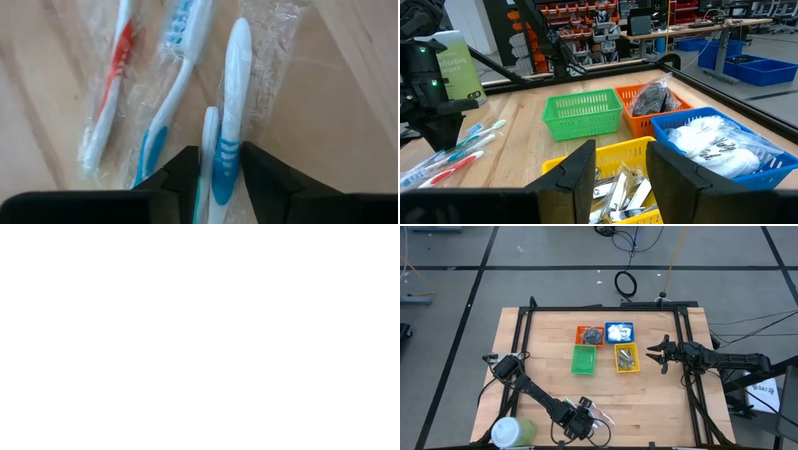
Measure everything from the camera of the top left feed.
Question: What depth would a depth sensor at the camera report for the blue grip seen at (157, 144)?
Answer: About 110 millimeters

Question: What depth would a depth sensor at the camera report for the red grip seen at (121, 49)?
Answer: About 116 millimeters

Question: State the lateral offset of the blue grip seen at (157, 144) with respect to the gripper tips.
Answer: Left: 33 millimeters

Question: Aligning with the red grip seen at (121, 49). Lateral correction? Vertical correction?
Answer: Left: 56 millimeters and up: 51 millimeters

